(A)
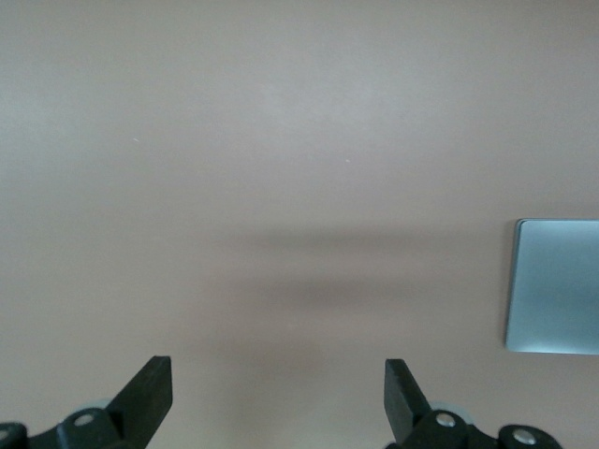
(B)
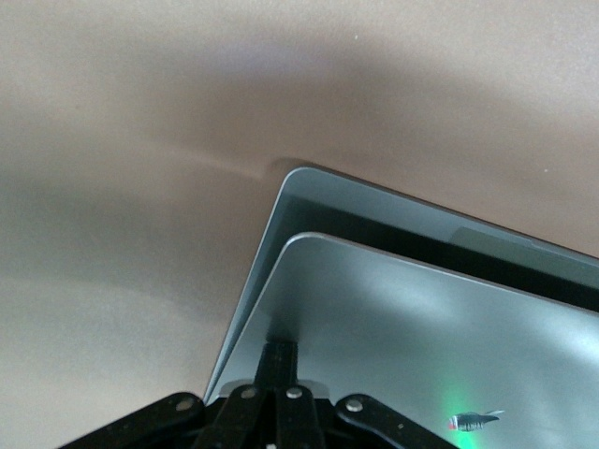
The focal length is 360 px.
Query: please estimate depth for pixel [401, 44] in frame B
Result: 13.2 cm
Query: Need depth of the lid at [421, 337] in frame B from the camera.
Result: 16.6 cm
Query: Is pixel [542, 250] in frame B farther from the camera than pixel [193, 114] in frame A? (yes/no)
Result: no
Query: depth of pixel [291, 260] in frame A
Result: 57.1 cm
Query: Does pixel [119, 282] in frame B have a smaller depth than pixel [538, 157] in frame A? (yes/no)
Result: yes
